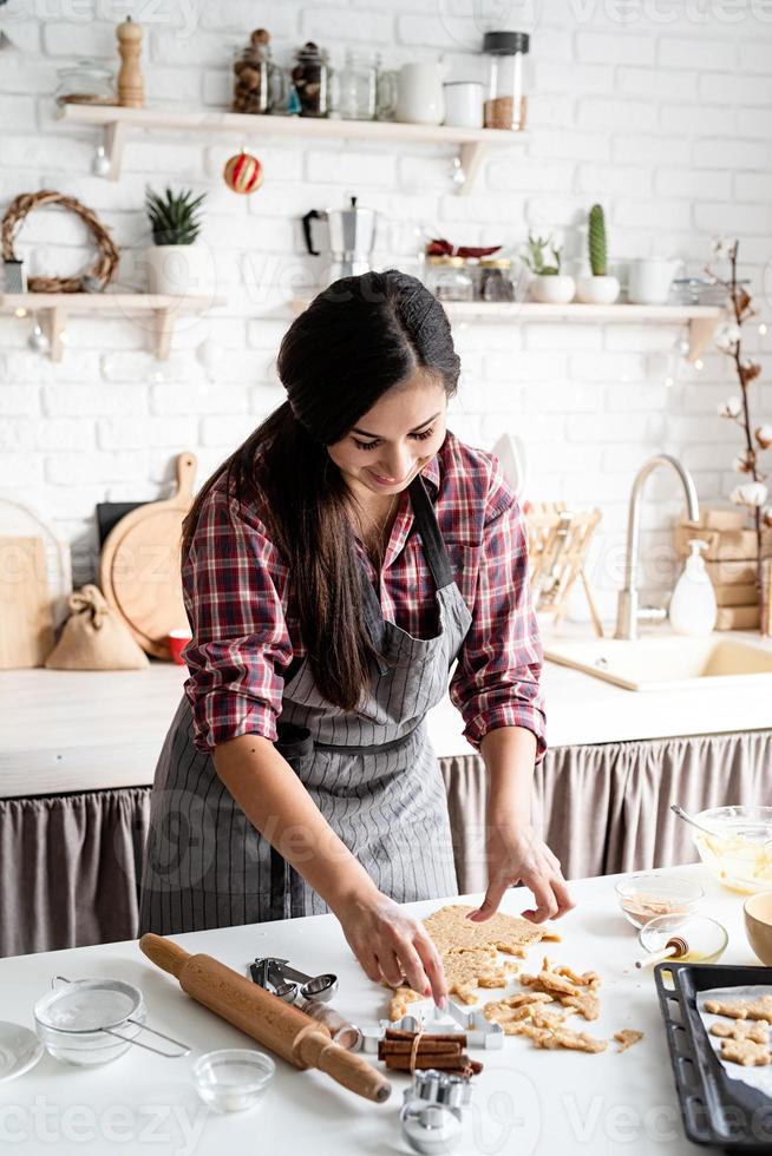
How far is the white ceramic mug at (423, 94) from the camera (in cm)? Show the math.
Endpoints: (419, 62), (419, 125)
Actual size ≈ 14.8 cm
Size in pixels = 125 - 62 = 63 px
Focal length ≈ 1250 px
Distance from the camera = focal length * actual size / size in pixels = 1250 * 14.8 / 63 = 293.7 cm
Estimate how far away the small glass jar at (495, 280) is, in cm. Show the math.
Endpoints: (498, 258), (498, 302)
Actual size ≈ 11.1 cm
Size in pixels = 302 - 258 = 44 px
Distance from the camera = focal length * actual size / size in pixels = 1250 * 11.1 / 44 = 315.3 cm
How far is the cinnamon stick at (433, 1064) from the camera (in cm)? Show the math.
Endpoints: (384, 1063), (482, 1066)
Actual size ≈ 9.2 cm
Size in pixels = sqrt((482 - 384)^2 + (1066 - 1063)^2) = 98 px
Distance from the camera = focal length * actual size / size in pixels = 1250 * 9.2 / 98 = 117.3 cm
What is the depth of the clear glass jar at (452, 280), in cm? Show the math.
Endpoints: (424, 280), (473, 280)
Actual size ≈ 11.9 cm
Size in pixels = 473 - 424 = 49 px
Distance from the camera = focal length * actual size / size in pixels = 1250 * 11.9 / 49 = 303.6 cm
